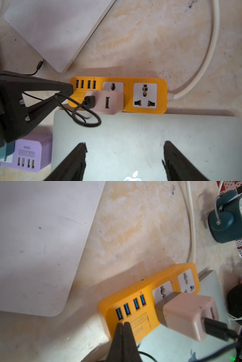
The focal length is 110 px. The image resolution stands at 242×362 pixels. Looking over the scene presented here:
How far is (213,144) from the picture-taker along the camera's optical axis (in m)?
0.152

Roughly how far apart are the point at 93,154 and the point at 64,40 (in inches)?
8.13

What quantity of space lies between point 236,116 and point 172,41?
139 millimetres

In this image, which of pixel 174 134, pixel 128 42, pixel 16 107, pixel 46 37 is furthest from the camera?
pixel 46 37

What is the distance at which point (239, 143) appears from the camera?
14.6 centimetres

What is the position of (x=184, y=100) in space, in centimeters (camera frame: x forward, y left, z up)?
(17.7, -10.3, -1.6)

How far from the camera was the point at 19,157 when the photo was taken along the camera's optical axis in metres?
0.203

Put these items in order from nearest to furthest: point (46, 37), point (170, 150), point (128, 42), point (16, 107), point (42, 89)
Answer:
point (170, 150) < point (16, 107) < point (42, 89) < point (128, 42) < point (46, 37)

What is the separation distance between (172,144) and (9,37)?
395 millimetres

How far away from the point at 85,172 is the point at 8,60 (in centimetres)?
29.4

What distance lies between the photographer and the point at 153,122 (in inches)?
6.74

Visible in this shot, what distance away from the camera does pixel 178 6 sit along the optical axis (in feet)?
0.622

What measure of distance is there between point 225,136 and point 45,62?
34.3 cm

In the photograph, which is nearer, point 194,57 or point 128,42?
point 194,57

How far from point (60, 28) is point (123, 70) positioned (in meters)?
0.153

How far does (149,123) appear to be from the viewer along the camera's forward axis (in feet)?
0.565

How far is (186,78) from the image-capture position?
0.586 ft

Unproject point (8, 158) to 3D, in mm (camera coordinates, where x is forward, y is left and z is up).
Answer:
(208, 206, -116)

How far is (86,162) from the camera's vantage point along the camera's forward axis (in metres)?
0.191

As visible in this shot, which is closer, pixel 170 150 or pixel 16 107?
pixel 170 150

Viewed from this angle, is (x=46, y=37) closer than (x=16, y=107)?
No

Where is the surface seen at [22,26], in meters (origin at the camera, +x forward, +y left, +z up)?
(0.248, 0.219, 0.134)

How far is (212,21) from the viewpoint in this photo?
0.176m
